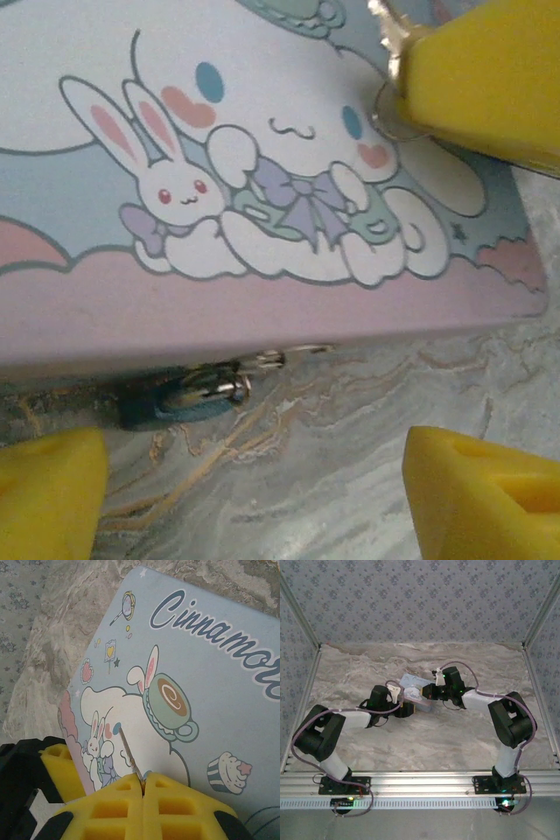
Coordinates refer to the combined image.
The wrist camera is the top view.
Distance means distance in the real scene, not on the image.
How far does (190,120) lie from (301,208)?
2.4cm

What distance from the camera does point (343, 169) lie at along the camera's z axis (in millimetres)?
91

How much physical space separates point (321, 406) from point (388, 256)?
89 millimetres

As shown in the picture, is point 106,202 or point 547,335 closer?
point 106,202

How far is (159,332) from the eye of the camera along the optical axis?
0.06 m

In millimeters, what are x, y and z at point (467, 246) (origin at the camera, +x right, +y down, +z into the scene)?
(44, -8, 110)

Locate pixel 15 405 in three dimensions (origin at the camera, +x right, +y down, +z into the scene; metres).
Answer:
(-0.066, 0.031, 0.110)

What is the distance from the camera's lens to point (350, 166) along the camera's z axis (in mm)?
93

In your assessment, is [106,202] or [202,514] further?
[202,514]

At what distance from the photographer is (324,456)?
16.0 centimetres

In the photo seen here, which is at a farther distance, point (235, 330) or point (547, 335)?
point (547, 335)

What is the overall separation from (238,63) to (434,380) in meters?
0.17

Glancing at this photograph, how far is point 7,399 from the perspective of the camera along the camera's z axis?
10.9 centimetres

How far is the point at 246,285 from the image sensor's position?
69 mm

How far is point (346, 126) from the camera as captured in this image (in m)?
0.10

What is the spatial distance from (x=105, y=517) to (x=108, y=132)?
9.9 cm

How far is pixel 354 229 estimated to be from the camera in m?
0.09
